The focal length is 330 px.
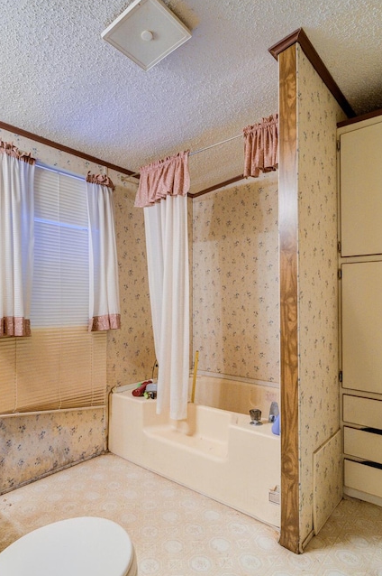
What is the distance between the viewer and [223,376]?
3.16 m

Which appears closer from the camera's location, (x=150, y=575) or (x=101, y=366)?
(x=150, y=575)

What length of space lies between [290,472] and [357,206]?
5.12 ft

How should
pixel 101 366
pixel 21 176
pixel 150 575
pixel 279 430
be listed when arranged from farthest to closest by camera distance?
pixel 101 366
pixel 21 176
pixel 279 430
pixel 150 575

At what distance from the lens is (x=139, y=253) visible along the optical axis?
3.03 metres

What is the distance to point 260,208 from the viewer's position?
9.84ft

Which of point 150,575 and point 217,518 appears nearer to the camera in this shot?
point 150,575

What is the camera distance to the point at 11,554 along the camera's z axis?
2.92 feet

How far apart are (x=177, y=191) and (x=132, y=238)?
2.53ft

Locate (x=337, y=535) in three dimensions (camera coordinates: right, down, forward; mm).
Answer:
(741, 1274, 1729)

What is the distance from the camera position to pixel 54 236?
2.31 meters

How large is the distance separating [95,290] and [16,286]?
64cm

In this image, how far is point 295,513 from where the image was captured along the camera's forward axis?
5.16 feet

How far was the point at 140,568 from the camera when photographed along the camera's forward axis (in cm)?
145

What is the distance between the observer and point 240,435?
1.91 metres

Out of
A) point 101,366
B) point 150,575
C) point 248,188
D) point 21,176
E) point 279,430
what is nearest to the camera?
point 150,575

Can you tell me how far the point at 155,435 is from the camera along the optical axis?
2345 millimetres

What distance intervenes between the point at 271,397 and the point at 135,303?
1.42 metres

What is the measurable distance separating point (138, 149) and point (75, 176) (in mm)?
529

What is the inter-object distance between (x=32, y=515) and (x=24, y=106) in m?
2.41

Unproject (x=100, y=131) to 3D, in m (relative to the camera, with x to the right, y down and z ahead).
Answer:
(-0.64, -1.08, 2.27)

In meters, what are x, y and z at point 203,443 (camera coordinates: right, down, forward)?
(0.07, 1.10, 2.32)

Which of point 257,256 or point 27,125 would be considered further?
point 257,256
